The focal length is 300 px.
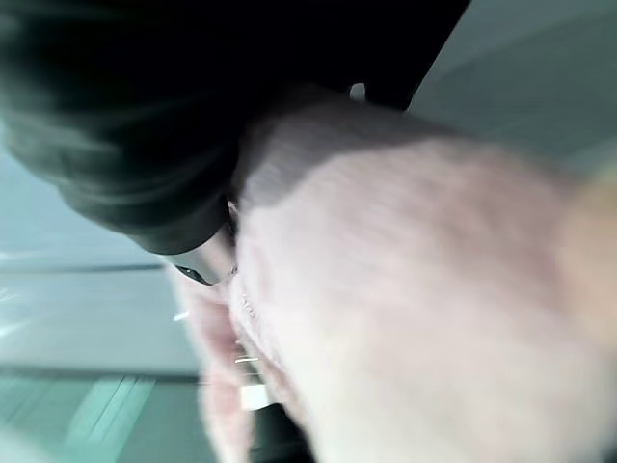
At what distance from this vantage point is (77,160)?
0.068 meters

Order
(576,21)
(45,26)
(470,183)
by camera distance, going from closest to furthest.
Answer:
(45,26)
(470,183)
(576,21)

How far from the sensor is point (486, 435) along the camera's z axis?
0.066m

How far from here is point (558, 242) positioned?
6.7cm

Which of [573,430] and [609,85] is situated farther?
[609,85]

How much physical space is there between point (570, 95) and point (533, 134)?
0.025 m

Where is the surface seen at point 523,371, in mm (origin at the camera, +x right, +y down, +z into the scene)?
(48, 26, 64)

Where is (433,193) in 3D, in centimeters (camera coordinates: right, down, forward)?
(3.5, -1.3, 7.6)

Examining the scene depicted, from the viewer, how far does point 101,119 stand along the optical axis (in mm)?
62

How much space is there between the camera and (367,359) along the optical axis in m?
0.079

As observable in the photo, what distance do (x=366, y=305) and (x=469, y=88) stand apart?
163mm

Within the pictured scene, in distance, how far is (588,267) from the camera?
0.063 meters

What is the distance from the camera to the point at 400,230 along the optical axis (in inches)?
3.00

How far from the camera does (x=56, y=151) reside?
67mm

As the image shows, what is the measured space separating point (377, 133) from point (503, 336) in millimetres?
59

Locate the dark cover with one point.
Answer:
[126,126]

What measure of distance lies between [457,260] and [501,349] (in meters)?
0.021

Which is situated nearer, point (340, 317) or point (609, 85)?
point (340, 317)
